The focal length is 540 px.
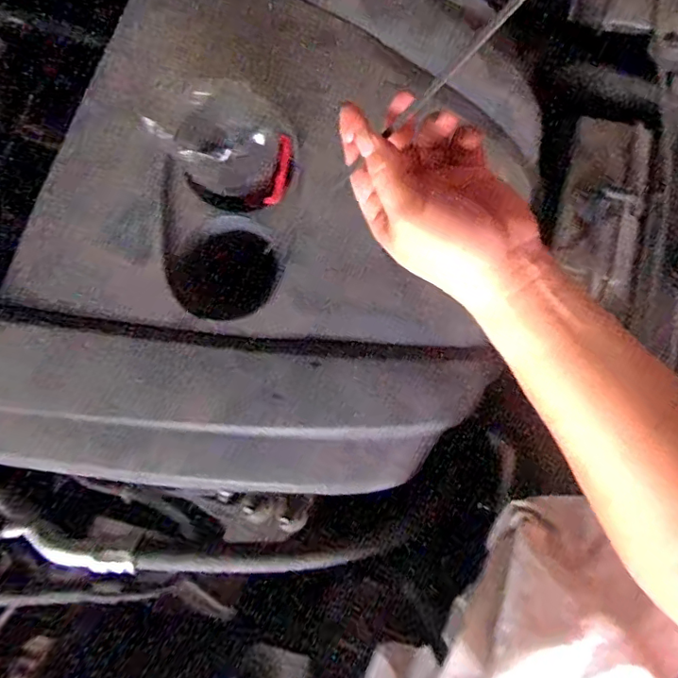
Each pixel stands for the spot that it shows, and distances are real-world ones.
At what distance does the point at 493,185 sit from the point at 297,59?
10.93 inches

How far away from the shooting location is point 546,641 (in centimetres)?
41.0

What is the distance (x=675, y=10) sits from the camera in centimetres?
54.1

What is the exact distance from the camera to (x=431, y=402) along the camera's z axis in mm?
480

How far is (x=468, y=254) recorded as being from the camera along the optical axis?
286 millimetres

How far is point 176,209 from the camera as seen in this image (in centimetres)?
46.7

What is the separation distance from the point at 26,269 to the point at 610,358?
17.25 inches

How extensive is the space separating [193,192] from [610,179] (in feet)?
1.373

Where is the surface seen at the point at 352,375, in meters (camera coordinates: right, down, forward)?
(0.014, 0.029, 0.470)

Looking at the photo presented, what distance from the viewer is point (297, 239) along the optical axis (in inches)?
18.95

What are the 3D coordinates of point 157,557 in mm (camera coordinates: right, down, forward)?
(-141, 171, 483)

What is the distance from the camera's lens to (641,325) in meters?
0.507

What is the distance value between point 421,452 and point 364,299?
0.466ft

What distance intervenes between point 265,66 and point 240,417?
309 mm

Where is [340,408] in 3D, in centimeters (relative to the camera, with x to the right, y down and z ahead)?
(0.4, 5.6, 46.8)

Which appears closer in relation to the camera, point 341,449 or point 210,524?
point 341,449

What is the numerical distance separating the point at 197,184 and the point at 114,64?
0.476 ft

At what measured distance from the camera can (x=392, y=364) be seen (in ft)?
1.563

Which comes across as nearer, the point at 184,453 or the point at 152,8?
the point at 184,453

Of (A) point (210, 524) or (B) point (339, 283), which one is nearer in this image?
(B) point (339, 283)

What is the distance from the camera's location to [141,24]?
1.644 ft
